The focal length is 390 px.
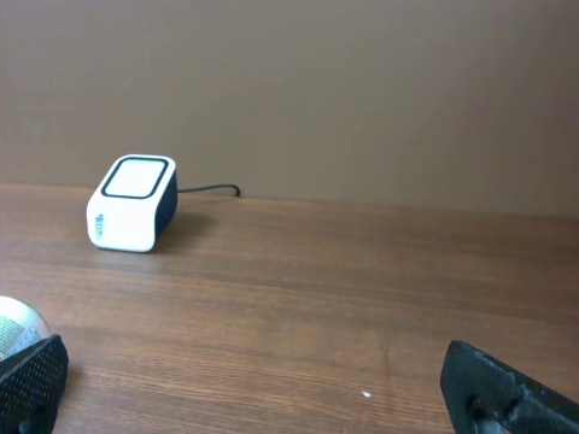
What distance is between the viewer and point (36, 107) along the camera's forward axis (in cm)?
58.9

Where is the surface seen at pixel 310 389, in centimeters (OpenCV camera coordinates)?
(1.6, 13.4, 30.6)

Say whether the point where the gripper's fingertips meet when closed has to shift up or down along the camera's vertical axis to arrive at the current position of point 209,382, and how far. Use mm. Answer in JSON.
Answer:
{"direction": "down", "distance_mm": 97}

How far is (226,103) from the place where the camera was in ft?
1.868

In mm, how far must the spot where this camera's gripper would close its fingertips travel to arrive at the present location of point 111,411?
242

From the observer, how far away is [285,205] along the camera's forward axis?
0.612 metres

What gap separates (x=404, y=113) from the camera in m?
0.562

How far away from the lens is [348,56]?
53.2 centimetres

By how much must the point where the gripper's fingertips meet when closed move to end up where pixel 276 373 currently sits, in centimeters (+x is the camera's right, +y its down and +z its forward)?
(-0.2, 9.3, 22.4)

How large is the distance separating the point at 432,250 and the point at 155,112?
441 mm

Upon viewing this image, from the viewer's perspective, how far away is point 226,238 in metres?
0.511

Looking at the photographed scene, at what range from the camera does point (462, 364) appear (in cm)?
9.0

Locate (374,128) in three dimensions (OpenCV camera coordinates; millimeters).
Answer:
(121, -127, 574)

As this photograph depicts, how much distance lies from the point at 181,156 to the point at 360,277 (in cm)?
34.2

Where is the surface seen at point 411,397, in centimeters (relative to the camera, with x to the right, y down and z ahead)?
(9.3, 13.8, 30.7)

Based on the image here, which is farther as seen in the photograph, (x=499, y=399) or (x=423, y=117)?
(x=423, y=117)

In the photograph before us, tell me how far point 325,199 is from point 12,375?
1.878 feet

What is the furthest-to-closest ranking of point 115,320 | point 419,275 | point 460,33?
point 460,33, point 419,275, point 115,320

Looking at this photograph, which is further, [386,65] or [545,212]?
[545,212]

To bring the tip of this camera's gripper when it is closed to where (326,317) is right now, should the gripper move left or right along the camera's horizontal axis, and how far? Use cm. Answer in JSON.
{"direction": "right", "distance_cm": 4.3}

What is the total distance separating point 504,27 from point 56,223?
0.647 metres

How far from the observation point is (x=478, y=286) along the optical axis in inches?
17.56

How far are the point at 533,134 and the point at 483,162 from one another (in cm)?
7.0

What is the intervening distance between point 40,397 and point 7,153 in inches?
28.05

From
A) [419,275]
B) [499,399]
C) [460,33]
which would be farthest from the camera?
[460,33]

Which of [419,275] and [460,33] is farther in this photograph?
[460,33]

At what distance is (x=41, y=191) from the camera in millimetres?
623
